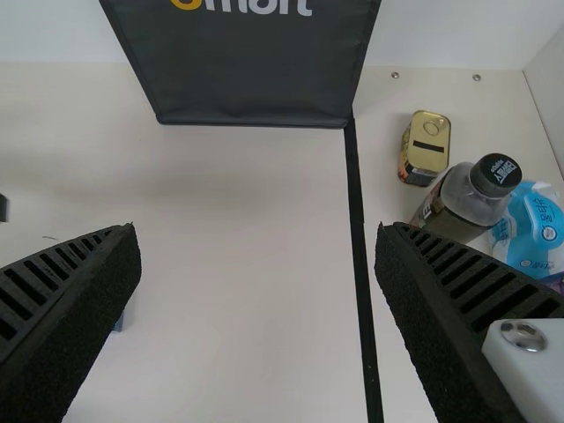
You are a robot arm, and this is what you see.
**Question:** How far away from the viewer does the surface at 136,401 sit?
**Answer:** ~38.2 centimeters.

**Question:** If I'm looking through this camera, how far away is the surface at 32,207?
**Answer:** ~48.1 centimeters.

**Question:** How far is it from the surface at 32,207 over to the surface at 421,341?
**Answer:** ~55.6 centimeters.

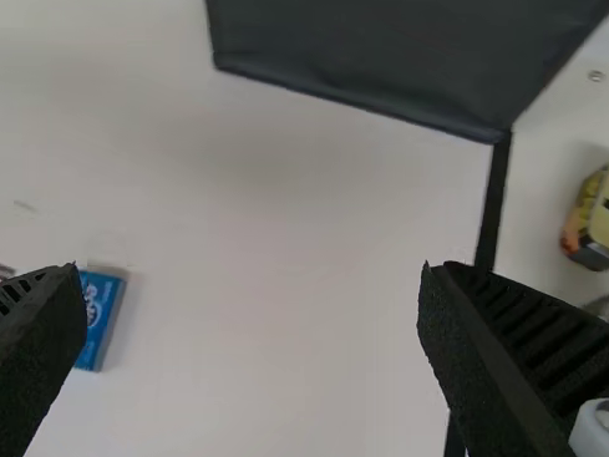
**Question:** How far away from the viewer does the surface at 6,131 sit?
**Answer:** ~46.1 centimeters.

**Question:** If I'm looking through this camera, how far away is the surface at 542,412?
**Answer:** ~6.9 centimeters.

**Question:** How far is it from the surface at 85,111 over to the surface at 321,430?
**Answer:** ~37.0 centimeters.

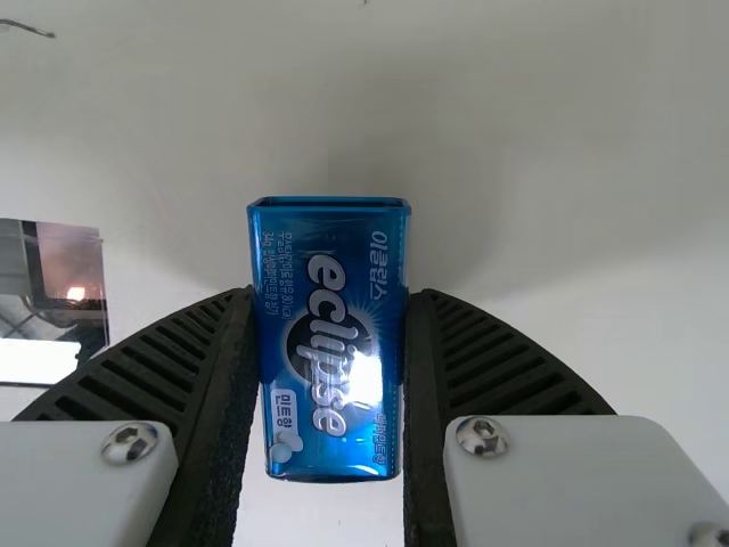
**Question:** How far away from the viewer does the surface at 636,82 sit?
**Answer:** ~13.0 centimeters.

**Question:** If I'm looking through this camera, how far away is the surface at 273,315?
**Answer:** ~10.8 centimeters.

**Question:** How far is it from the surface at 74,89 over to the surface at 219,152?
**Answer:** ~4.6 centimeters.

